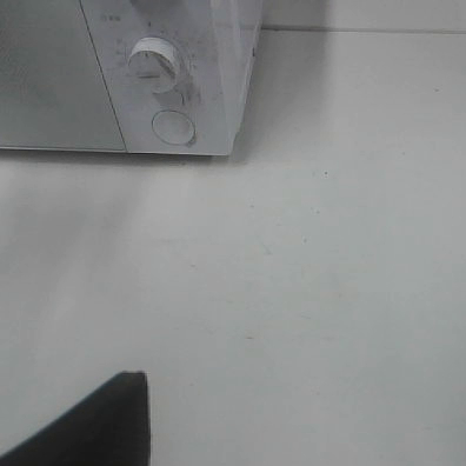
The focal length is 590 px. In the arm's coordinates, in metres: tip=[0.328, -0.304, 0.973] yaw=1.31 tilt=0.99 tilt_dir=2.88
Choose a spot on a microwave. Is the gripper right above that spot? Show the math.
Microwave: pixel (62, 70)
Where the gripper would land: below the picture
Gap right in the picture ≈ -0.191 m
Gap up in the picture ≈ 0.346 m
Picture right, in the arm's axes = (cos(yaw), sin(yaw)) = (cos(1.31), sin(1.31)) = (0.258, 0.966)
Picture up, in the arm's axes = (-sin(yaw), cos(yaw)) = (-0.966, 0.258)
Move = gap right · picture right + gap up · picture up = -0.191 · (0.258, 0.966) + 0.346 · (-0.966, 0.258) = (-0.384, -0.095) m
New position = tip + move = (0.328, -0.304) + (-0.384, -0.095) = (-0.056, -0.399) m
Distance to move = √((-0.384)² + (-0.095)²) = 0.396 m
Lined up (within 0.02 m)? 0.396 ≥ 0.02, so no
